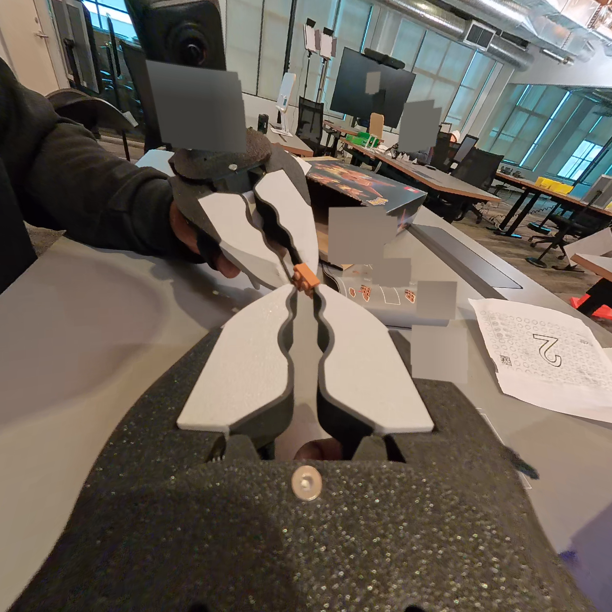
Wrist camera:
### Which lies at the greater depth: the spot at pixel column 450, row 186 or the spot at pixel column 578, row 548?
The spot at pixel column 450, row 186, I'd say.

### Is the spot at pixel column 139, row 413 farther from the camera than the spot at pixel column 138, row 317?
No.

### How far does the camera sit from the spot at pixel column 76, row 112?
Depth: 38.6 cm.

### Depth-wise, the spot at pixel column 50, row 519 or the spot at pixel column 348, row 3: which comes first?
Should be the spot at pixel column 50, row 519.

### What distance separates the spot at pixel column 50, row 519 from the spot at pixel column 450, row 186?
Approximately 271.2 cm.

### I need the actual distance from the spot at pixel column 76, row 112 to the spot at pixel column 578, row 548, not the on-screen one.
Just about 71.5 cm.

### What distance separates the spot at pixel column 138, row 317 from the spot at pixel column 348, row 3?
Somewhere around 760.2 cm.

